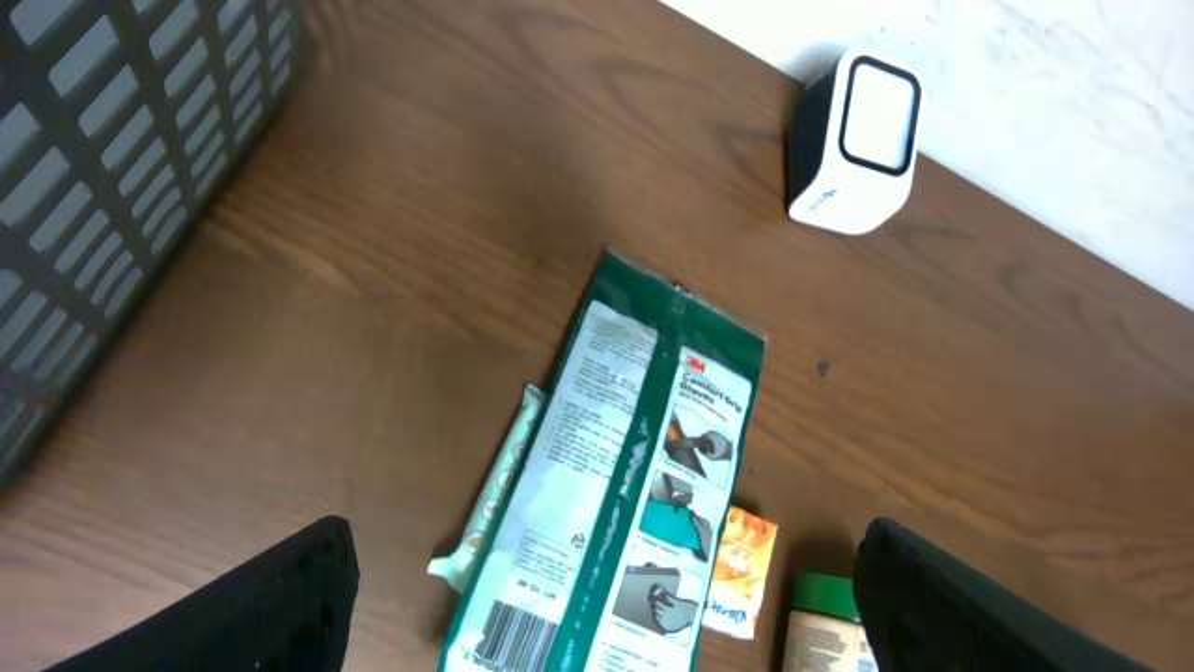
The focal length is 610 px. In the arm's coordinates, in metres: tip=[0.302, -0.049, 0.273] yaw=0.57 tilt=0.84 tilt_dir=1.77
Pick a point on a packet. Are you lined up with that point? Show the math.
Packet: pixel (635, 495)
Spot straight below the gripper: (410, 536)
Error right in the picture ≈ 0.122 m
Error up in the picture ≈ 0.025 m
Picture right, in the arm's axes = (cos(yaw), sin(yaw)) = (cos(0.57), sin(0.57)) = (0.842, 0.540)
Picture up, in the arm's axes = (-sin(yaw), cos(yaw)) = (-0.540, 0.842)
Move = error right * picture right + error up * picture up = 0.122 * (0.842, 0.540) + 0.025 * (-0.540, 0.842) = (0.089, 0.087) m
Target = tip + move = (0.302, -0.049) + (0.089, 0.087) = (0.391, 0.038) m
Length of the move = sqrt(0.089^2 + 0.087^2) = 0.124 m
Lined up (within 0.02 m)? 0.124 >= 0.02, so no
